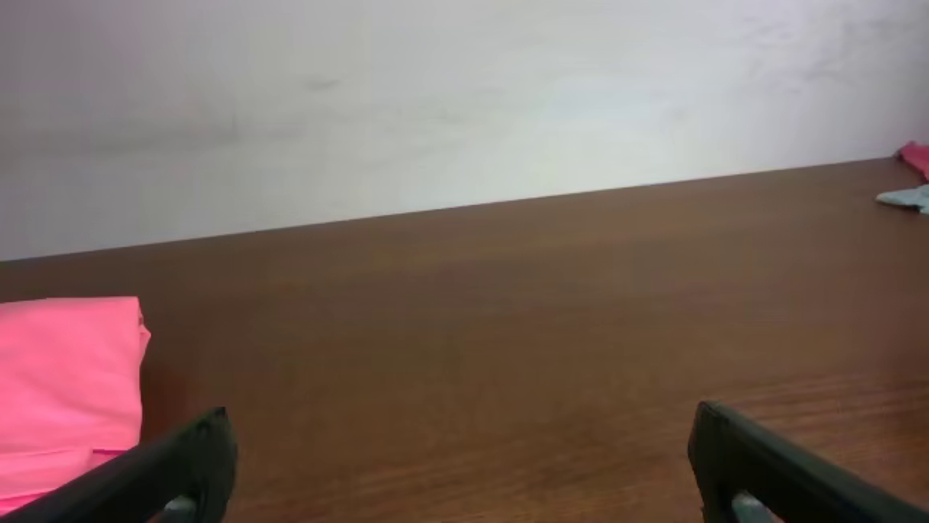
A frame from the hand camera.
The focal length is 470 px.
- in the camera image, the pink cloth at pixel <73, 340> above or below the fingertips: Above.
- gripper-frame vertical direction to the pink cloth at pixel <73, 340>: Down.
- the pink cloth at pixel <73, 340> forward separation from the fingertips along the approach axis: 0.193 meters.
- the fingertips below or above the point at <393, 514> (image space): Above.
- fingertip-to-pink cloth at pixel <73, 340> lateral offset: Left 0.271 meters.
